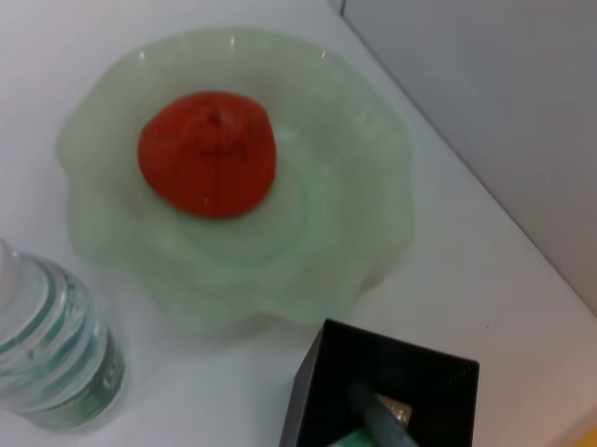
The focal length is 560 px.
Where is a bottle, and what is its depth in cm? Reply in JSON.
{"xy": [57, 353], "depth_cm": 22.4}
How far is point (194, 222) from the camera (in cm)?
37.5
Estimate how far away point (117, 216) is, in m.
0.366
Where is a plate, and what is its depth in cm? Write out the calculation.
Pixel: (355, 186)
Opposite edges: (69, 187), (411, 168)
Span in the image = √((411 - 69)² + (187 - 168)²) = 343 px
True span ≈ 22.3 cm
Distance = focal length × true span / span in the image = 560 × 22.3 / 343 = 36.4 cm
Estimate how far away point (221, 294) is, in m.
0.364
